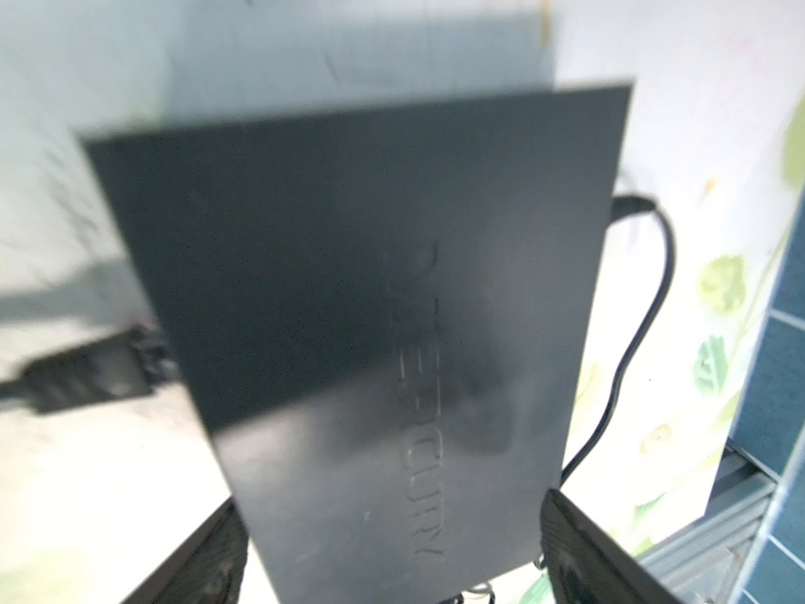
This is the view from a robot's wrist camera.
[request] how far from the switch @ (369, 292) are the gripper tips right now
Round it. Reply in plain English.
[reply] 6 cm away.
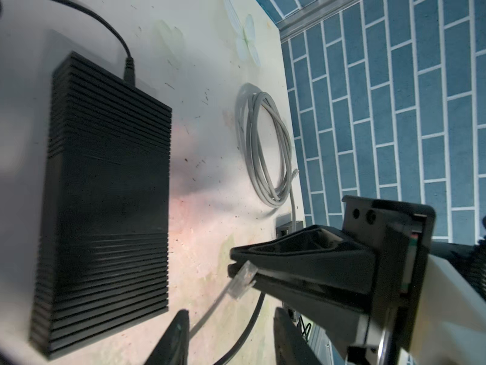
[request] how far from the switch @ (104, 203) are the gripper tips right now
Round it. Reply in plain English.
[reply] 9 cm away.
